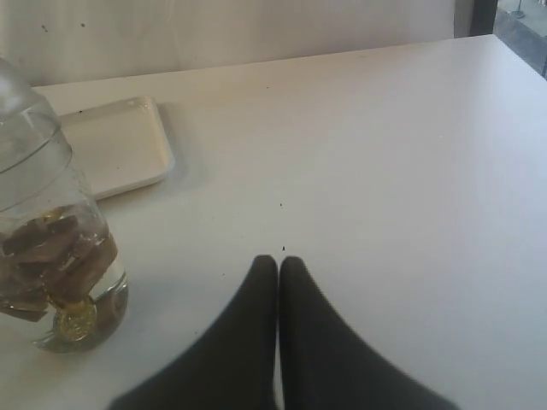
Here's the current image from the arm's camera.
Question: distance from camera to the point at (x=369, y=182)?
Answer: Approximately 394 millimetres.

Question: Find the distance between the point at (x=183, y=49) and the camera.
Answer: Approximately 649 millimetres.

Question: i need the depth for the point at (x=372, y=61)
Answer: Approximately 615 millimetres.

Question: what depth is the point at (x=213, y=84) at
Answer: Approximately 632 millimetres.

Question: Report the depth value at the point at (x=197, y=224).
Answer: Approximately 379 millimetres.

